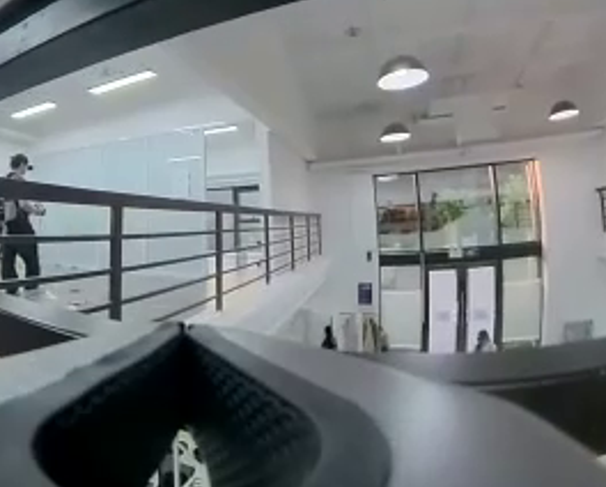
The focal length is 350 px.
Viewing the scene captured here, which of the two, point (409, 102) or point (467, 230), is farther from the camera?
point (467, 230)

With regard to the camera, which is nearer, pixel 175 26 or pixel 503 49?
pixel 175 26

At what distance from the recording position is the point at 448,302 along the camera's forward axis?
7108 millimetres

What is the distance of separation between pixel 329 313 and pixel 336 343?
1.899 feet

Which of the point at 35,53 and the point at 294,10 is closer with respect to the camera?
the point at 35,53

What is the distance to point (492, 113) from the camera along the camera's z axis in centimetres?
557.1

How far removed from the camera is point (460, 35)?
369.7cm

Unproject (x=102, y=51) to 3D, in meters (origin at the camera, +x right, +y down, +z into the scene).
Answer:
(-0.102, -0.100, 0.142)

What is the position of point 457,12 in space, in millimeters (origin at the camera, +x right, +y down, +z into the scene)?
(1827, -2312, 3293)

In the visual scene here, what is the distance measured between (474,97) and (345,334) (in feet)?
15.214

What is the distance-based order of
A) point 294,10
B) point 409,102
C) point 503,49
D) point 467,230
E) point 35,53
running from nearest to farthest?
point 35,53 < point 294,10 < point 503,49 < point 409,102 < point 467,230

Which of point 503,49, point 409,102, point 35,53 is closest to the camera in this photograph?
point 35,53

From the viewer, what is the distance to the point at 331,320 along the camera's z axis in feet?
23.168

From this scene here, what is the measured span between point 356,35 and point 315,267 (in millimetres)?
3423

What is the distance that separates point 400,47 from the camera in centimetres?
386.7

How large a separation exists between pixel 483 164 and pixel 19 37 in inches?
305.10

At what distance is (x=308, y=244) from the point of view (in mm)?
6138

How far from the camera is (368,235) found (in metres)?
7.050

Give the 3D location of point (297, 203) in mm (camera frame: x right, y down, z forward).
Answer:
(-83, -667, 5964)

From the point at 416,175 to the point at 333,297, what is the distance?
2829 millimetres

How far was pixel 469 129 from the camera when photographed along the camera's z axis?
5.939 meters

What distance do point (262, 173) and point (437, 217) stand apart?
4.044m

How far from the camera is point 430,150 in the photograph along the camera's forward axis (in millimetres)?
6840
